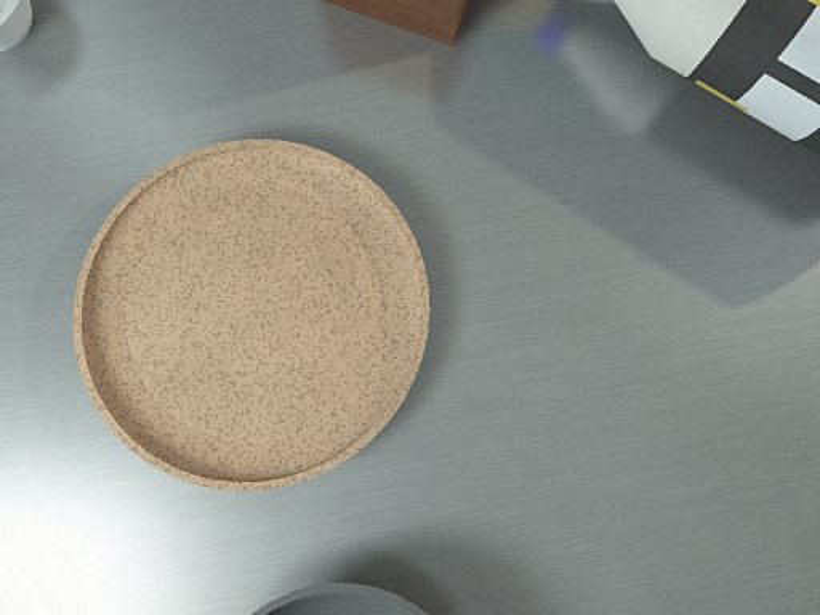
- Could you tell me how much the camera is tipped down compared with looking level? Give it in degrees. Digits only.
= 81
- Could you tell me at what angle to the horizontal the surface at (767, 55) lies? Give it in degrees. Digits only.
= 53
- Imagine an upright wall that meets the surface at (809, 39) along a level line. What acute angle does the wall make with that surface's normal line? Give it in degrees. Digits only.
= 31
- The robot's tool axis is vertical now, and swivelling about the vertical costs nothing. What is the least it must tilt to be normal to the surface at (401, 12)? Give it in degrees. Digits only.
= 90
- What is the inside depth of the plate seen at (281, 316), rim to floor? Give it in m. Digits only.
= 0.008
